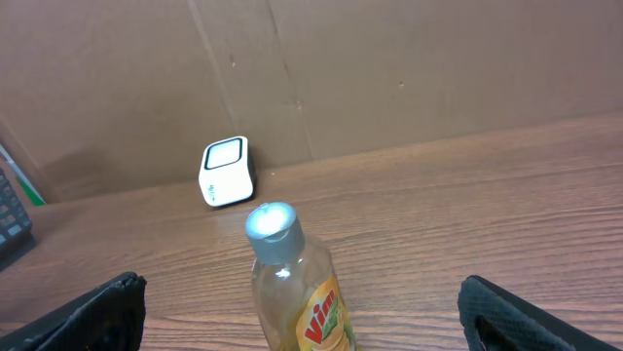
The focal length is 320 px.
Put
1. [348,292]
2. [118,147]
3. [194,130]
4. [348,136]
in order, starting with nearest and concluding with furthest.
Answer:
1. [348,292]
2. [348,136]
3. [194,130]
4. [118,147]

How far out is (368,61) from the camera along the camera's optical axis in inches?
21.36

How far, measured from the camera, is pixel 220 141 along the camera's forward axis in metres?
0.62

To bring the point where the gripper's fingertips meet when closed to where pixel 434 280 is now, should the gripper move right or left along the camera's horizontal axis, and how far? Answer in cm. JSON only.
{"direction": "right", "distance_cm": 12.5}

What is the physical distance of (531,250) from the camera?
1.025 feet

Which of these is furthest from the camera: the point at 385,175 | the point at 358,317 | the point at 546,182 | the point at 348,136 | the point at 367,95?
the point at 348,136

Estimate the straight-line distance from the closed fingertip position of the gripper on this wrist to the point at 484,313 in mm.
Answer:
48

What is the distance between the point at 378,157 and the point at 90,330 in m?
0.55

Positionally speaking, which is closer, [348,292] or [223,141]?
[348,292]

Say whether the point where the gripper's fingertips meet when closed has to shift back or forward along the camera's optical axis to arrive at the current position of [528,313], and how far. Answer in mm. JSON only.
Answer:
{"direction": "back", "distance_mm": 26}

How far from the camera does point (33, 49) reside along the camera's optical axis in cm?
66.8

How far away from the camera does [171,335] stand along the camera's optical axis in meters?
0.34

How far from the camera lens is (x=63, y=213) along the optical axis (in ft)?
2.52

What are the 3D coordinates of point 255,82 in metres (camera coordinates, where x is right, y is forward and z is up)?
(-0.101, 0.601, 0.175)

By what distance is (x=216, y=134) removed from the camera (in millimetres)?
674

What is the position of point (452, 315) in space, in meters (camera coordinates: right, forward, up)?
(0.125, 0.274, -0.123)

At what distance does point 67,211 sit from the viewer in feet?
2.52

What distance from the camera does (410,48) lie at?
519 millimetres

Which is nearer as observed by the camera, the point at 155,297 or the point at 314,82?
the point at 155,297

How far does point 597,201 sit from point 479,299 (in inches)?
14.87

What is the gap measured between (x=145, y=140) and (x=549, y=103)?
80.0cm

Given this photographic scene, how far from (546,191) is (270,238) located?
373 mm

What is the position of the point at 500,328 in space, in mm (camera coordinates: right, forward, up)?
(46, 76, -37)

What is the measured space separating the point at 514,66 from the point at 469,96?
7.6 centimetres

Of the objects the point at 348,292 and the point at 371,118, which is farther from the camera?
the point at 371,118

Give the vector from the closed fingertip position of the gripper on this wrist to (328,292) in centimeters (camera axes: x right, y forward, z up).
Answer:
(1.3, 10.3, -3.9)
